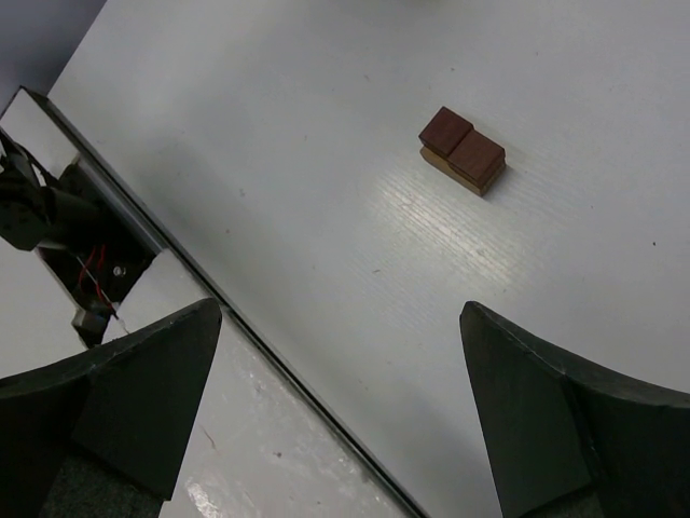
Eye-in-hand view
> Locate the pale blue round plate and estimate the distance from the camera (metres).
not in the image
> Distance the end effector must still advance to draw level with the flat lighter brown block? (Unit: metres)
0.166 metres
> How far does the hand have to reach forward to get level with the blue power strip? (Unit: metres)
not in frame
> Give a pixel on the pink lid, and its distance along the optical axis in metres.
can't see any pink lid
